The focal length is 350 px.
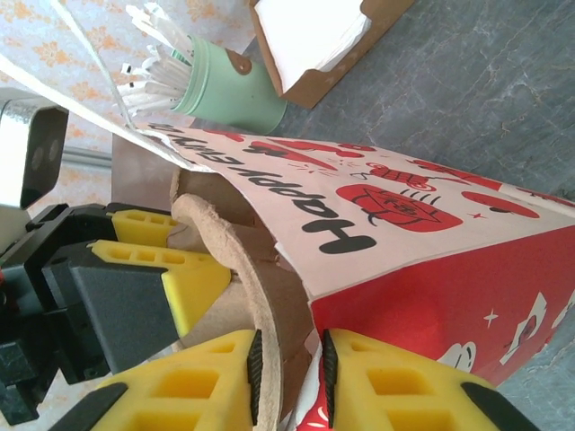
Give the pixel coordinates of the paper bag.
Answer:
[404, 224]

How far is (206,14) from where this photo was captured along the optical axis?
0.610 meters

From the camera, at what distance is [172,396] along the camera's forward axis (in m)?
0.070

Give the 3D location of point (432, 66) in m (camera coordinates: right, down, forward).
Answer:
(0.146, -0.151, 0.361)

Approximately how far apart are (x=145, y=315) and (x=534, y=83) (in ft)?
1.097

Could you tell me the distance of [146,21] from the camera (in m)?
0.464

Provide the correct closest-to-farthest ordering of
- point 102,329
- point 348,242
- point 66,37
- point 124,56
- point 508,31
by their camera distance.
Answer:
point 348,242 < point 102,329 < point 508,31 < point 66,37 < point 124,56

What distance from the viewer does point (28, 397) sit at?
0.142 m

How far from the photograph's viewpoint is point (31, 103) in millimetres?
135

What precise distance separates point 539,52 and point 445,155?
109mm

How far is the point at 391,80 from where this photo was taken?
39.9 centimetres

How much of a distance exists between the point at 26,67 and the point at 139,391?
0.797 m

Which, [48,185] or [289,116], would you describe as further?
[289,116]

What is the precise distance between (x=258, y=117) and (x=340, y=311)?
1.564 ft

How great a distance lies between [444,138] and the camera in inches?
13.57

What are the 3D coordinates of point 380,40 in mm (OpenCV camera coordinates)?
(106, -204, 415)

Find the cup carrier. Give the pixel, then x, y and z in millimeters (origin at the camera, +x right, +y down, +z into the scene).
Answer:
(225, 260), at (-23, 17, 125)

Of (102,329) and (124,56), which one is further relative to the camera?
(124,56)

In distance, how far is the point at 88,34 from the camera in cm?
60.1
